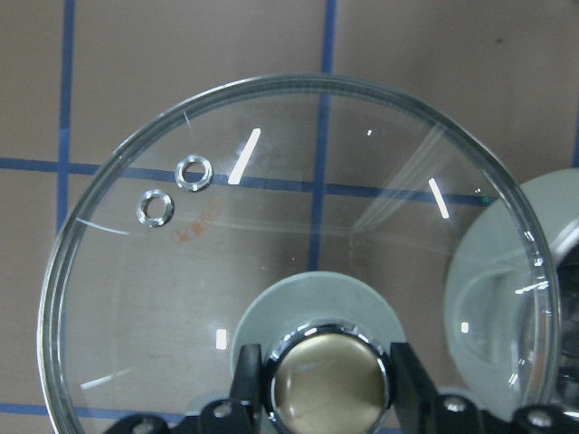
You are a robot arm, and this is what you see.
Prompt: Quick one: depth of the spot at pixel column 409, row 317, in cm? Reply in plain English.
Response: The depth of the spot at pixel column 409, row 317 is 39.5 centimeters.

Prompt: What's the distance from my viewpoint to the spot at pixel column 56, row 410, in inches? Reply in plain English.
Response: In camera coordinates, the spot at pixel column 56, row 410 has a depth of 7.3 inches.

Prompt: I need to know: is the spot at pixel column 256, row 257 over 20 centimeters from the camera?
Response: Yes

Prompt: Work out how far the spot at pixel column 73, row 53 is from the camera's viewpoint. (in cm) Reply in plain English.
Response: The distance from the camera to the spot at pixel column 73, row 53 is 39.7 centimeters.

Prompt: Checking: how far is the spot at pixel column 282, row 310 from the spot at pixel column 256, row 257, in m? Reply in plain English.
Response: A straight line from the spot at pixel column 282, row 310 to the spot at pixel column 256, row 257 would be 0.233 meters long.

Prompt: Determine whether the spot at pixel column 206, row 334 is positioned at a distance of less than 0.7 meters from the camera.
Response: Yes

